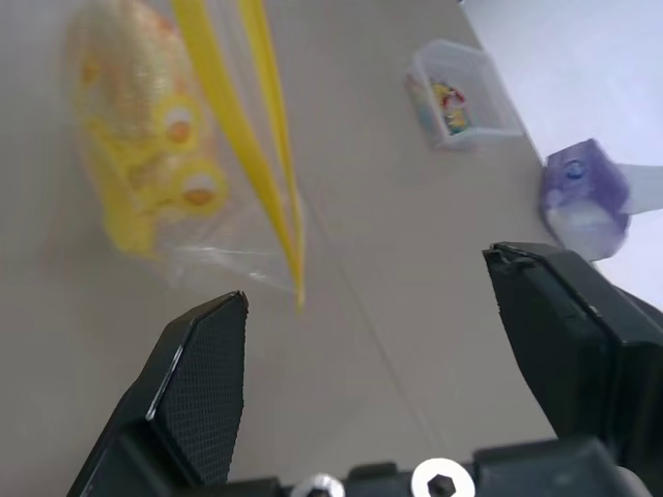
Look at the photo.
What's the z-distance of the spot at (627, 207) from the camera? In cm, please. ~43.7 centimetres
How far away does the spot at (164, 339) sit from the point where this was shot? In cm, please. ~7.6 centimetres
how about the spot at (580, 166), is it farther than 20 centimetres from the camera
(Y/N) Y
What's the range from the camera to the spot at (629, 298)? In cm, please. ~6.4 centimetres
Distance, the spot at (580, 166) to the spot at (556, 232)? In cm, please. ~8.5 centimetres
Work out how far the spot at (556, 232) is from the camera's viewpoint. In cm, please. ~47.4 centimetres
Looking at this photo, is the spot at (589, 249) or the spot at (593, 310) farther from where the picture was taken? The spot at (589, 249)
